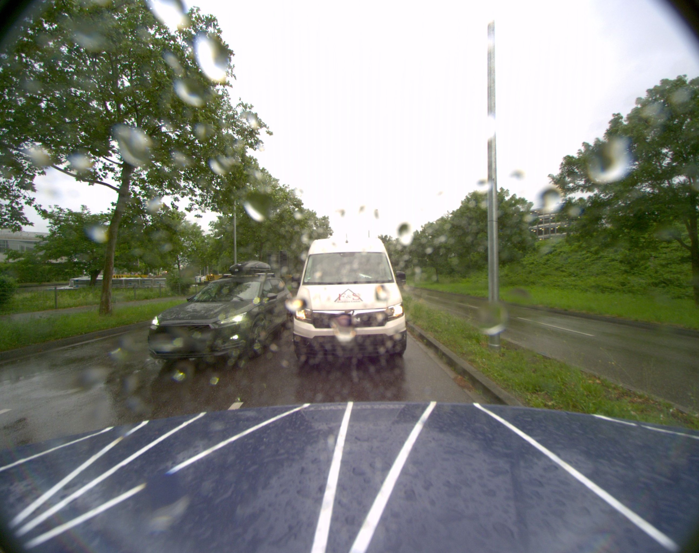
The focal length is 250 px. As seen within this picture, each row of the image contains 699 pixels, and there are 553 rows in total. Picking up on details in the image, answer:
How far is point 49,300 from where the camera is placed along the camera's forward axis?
49.2ft

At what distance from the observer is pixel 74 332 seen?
7.22 meters

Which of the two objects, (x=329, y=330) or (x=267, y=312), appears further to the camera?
(x=267, y=312)

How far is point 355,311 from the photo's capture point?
3.90 metres

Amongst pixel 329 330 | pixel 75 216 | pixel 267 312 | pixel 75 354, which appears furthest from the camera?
pixel 75 216

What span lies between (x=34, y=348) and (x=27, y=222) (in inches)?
250

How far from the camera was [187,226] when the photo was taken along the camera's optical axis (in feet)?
138

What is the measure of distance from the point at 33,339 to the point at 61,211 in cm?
2712

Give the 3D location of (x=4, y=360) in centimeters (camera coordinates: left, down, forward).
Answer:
(744, 175, 527)

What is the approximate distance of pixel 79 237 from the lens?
2235 centimetres

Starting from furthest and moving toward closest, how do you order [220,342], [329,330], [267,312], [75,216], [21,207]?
1. [75,216]
2. [21,207]
3. [267,312]
4. [220,342]
5. [329,330]

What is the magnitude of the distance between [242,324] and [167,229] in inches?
487

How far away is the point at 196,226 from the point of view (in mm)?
42835

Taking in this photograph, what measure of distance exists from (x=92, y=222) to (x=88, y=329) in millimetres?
23435

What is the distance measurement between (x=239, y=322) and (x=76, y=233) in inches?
1240

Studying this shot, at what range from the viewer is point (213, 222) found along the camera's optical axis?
22.0 meters

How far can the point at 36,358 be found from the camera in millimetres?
5731

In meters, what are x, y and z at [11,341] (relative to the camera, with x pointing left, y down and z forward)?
(8.26, 1.50, 5.97)

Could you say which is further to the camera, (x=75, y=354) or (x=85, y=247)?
(x=85, y=247)

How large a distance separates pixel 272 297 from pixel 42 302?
1852 centimetres

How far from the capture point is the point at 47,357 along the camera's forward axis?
580cm

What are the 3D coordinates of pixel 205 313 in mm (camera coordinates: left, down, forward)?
(2809, 669, 4748)

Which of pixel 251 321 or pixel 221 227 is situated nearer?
pixel 251 321
